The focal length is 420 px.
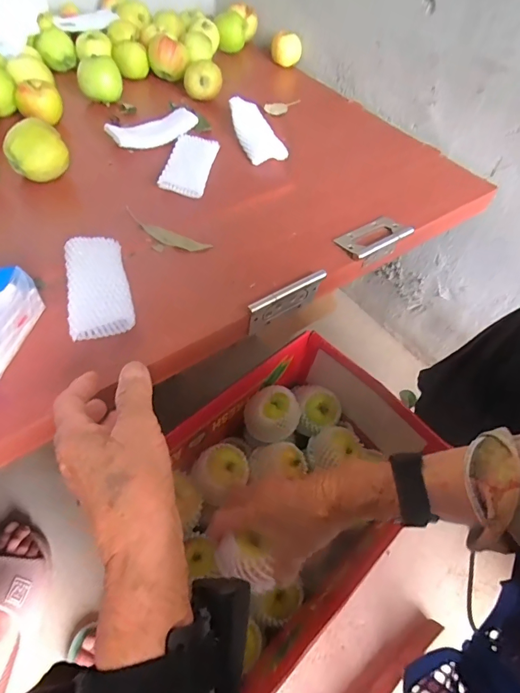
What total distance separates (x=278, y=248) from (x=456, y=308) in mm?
460

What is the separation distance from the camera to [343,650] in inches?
23.78

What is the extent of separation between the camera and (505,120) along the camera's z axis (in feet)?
1.861

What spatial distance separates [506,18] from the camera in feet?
1.585

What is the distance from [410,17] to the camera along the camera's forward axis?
0.617m

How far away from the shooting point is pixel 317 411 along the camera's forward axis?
0.625 meters

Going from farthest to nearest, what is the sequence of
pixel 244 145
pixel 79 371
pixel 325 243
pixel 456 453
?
1. pixel 244 145
2. pixel 325 243
3. pixel 79 371
4. pixel 456 453

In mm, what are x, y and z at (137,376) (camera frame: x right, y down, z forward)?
(-79, 19, 269)

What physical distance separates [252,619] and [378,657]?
0.748 feet

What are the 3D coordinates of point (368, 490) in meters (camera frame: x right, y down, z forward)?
(0.089, 0.118, 0.344)

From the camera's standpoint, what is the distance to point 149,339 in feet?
1.302

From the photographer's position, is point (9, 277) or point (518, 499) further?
point (9, 277)

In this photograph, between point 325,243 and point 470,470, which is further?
point 325,243

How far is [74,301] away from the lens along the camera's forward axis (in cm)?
38.2

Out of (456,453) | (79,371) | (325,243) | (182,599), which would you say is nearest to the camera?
(182,599)

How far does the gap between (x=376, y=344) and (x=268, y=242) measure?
20.20 inches

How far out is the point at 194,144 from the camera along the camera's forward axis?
571 mm

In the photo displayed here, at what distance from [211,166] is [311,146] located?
14.2cm

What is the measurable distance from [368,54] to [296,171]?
274mm

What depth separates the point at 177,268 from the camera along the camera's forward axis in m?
0.448

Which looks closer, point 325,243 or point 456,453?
point 456,453

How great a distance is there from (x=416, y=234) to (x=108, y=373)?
404 mm

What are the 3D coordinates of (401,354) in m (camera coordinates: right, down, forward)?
(0.311, 0.017, 0.922)
